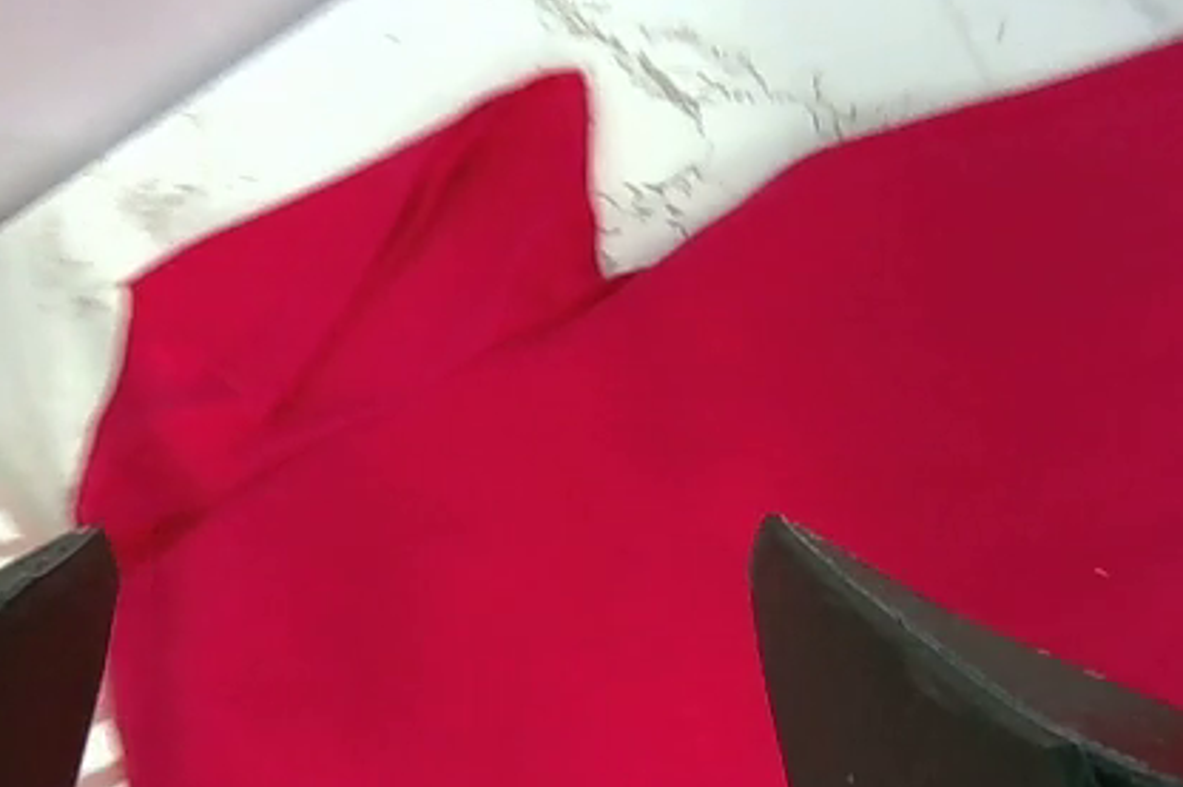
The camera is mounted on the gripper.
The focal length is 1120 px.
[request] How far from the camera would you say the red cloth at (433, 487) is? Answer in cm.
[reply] Estimated at 36.0 centimetres.
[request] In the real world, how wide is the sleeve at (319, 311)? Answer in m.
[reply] roughly 0.079 metres
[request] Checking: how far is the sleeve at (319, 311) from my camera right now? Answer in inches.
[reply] Close to 14.8 inches.
